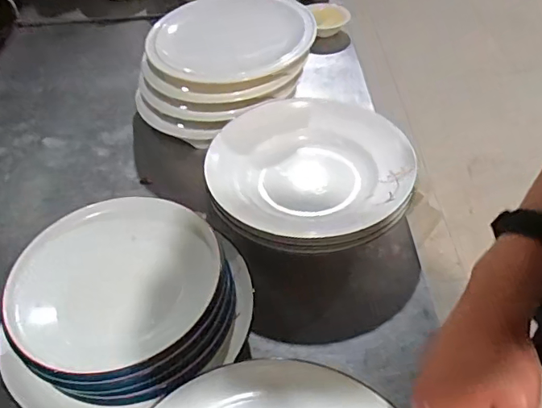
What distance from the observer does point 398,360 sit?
580 mm

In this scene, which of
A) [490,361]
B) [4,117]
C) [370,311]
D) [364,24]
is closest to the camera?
[490,361]

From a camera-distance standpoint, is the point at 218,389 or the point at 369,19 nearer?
the point at 218,389

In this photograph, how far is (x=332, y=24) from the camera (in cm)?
111.8

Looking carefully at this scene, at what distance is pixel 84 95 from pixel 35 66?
6.91 inches

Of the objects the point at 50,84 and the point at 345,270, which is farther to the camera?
the point at 50,84

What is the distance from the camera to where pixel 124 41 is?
1.217 m

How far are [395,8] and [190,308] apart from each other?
1.455m

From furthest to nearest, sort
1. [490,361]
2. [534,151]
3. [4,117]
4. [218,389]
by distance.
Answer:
[534,151] > [4,117] > [218,389] > [490,361]

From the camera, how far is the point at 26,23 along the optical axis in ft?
4.204

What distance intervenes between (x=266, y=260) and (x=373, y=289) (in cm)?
16.0

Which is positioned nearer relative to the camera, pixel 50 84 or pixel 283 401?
pixel 283 401

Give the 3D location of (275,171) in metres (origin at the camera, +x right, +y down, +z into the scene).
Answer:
(0.006, -0.050, 0.783)

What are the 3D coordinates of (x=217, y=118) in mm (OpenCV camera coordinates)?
(-90, -143, 854)

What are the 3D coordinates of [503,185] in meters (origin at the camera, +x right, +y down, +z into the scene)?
(0.764, -0.062, 1.677)

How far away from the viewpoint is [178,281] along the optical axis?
1.892ft

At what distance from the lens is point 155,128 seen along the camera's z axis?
90.0 cm

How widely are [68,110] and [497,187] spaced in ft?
4.361

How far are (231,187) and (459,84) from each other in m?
1.486

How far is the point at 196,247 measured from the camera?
60.5 cm

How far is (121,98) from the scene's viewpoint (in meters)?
1.032

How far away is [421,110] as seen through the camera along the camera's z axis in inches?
71.63

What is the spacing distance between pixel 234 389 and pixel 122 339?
12.9cm
